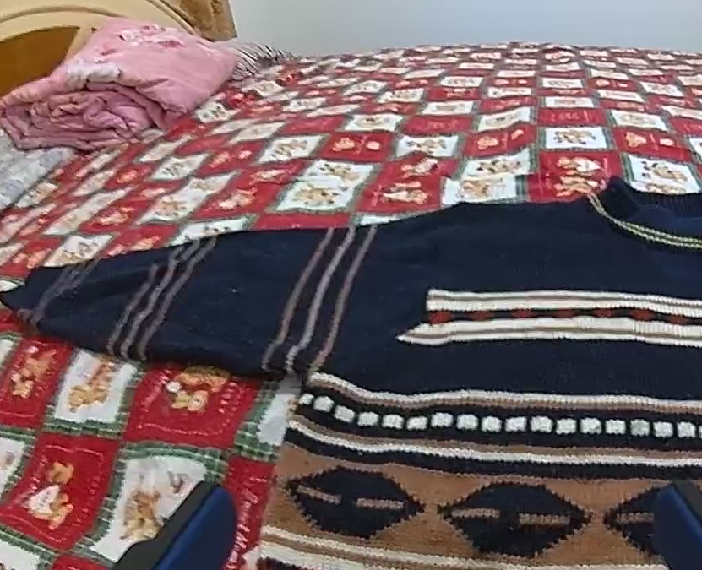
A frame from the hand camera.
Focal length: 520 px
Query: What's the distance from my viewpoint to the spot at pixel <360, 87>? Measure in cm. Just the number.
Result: 100.5
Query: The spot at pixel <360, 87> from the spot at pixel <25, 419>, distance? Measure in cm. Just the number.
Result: 87.0
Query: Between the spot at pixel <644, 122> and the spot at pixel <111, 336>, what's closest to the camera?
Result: spot at pixel <111, 336>
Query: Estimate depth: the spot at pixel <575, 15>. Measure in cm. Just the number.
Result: 188.3
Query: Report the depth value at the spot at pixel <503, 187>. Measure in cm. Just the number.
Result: 49.9
